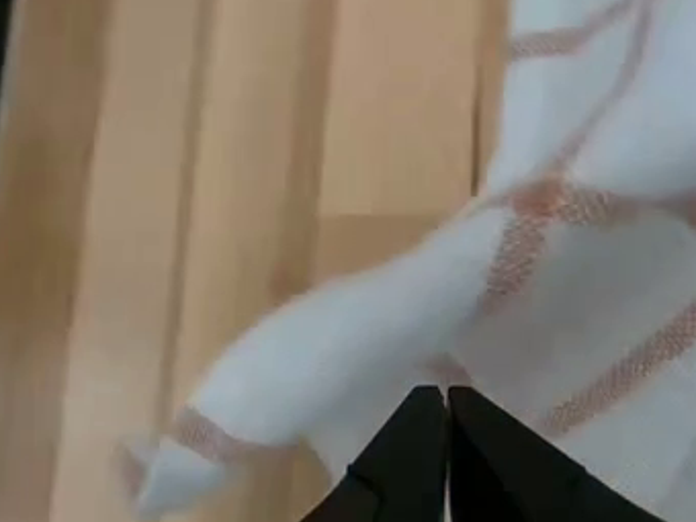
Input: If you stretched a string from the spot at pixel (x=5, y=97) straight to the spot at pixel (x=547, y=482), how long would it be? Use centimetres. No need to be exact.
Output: about 27cm
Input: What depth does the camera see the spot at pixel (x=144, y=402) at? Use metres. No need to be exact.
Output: about 0.21m
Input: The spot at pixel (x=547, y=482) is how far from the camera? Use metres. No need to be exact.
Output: about 0.07m
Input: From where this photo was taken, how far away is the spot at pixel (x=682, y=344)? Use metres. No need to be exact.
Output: about 0.14m
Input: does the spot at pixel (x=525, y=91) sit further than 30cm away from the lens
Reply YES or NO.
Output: NO
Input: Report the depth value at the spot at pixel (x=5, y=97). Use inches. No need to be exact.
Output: about 11in
